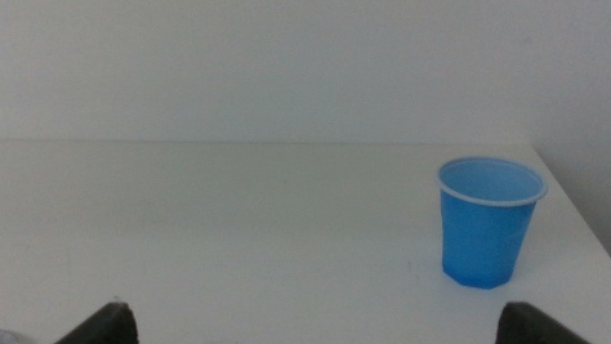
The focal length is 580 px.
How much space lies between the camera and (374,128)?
644 millimetres

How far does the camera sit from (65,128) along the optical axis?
65.7 cm

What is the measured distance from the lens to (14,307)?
1.276 feet

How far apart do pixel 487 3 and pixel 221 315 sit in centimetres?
40.4

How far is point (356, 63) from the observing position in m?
0.614

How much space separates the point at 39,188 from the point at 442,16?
1.422 feet

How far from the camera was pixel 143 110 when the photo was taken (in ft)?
2.110

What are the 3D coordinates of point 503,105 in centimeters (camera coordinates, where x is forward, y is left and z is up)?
(63.0, -20.8, 7.0)

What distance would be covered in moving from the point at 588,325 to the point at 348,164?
28.2 centimetres

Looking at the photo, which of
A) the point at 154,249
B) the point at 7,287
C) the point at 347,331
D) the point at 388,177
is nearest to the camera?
the point at 347,331

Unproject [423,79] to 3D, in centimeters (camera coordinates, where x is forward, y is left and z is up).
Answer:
(61.9, -12.3, 9.6)

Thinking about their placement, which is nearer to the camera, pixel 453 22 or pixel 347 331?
pixel 347 331

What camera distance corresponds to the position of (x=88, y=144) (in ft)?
2.149

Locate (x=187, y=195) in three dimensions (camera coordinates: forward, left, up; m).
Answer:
(0.542, 0.111, -0.022)

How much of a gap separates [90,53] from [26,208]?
0.184m

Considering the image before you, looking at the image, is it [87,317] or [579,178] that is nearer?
[87,317]

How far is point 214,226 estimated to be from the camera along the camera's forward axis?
49.1 centimetres

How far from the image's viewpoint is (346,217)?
50.4 cm

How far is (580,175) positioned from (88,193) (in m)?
0.522

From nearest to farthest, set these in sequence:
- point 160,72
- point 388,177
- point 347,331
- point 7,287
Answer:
point 347,331
point 7,287
point 388,177
point 160,72

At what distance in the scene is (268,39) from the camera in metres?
0.605

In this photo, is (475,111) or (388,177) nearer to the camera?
(388,177)

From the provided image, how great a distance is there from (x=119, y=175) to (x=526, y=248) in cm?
38.5
